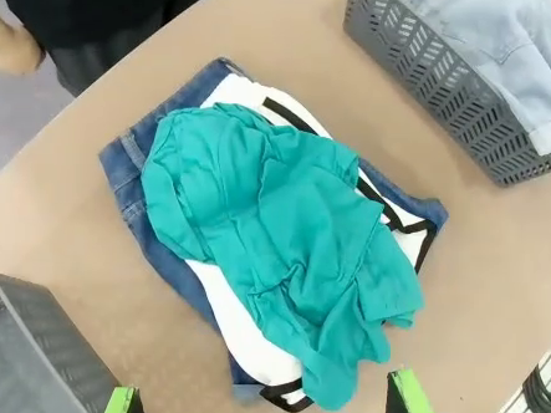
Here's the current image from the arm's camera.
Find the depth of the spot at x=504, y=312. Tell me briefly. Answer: The depth is 17.8 inches.
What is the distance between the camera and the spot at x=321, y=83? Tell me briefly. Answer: Close to 19.5 inches.
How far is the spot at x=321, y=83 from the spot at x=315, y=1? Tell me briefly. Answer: roughly 4.6 inches
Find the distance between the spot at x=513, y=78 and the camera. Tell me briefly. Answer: 14.7 inches.
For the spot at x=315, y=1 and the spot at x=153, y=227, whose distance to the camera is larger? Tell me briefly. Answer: I think the spot at x=315, y=1.
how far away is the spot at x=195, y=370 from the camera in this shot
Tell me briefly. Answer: 16.7 inches from the camera.
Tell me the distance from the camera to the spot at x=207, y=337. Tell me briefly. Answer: 17.0 inches or so.
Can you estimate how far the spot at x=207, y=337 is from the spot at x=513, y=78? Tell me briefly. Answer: 15.4 inches or so.
